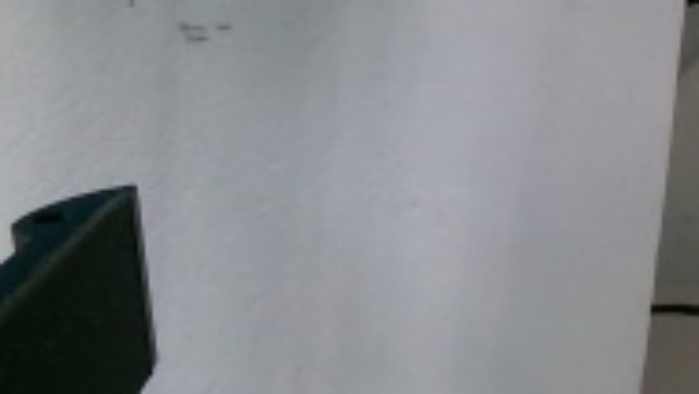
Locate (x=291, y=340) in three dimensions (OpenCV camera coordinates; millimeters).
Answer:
(-19, 50, 284)

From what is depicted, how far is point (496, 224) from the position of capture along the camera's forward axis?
277 millimetres

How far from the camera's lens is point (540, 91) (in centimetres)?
26.9

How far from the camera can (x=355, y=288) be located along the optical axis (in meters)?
0.28

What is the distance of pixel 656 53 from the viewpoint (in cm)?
26.7

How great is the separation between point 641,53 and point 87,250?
0.23 m

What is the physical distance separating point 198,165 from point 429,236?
81 mm

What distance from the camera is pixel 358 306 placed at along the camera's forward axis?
0.28 metres

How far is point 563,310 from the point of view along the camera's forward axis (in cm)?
28.3

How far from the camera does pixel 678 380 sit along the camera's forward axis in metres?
0.99

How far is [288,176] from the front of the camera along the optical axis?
27.3 cm

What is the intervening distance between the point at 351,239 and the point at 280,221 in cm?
2.5

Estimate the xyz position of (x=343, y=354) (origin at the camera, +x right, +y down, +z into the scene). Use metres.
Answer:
(-0.001, 0.056, 0.286)

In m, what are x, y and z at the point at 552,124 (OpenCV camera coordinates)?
(0.069, -0.025, 0.271)

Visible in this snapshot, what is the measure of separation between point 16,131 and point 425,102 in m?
0.13

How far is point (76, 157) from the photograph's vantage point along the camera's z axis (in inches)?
10.69

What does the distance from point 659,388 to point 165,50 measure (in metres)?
0.90

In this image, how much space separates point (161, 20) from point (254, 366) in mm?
121
